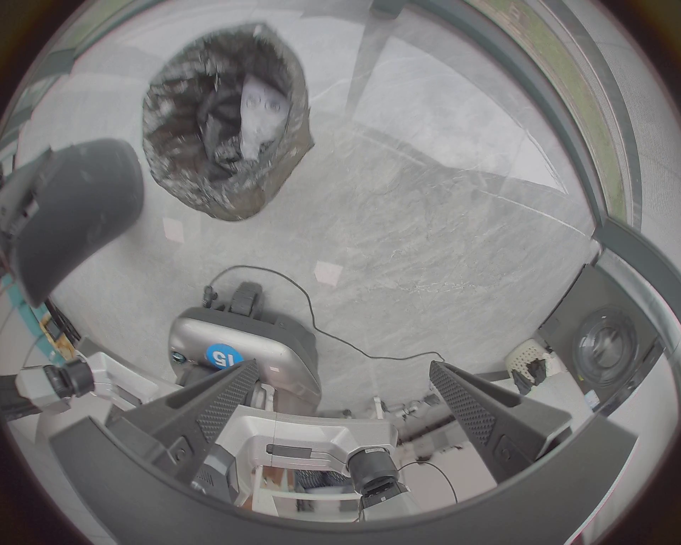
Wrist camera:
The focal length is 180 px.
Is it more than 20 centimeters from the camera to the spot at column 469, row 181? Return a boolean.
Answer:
true
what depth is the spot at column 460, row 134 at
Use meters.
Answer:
The spot at column 460, row 134 sits about 0.317 meters away.
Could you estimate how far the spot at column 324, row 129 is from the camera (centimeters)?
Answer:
Depth: 32.4 centimeters.
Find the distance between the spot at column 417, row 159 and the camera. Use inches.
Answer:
The depth is 14.2 inches.
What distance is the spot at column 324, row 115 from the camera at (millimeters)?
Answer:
About 307 millimeters.
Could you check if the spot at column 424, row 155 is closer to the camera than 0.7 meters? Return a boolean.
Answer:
true
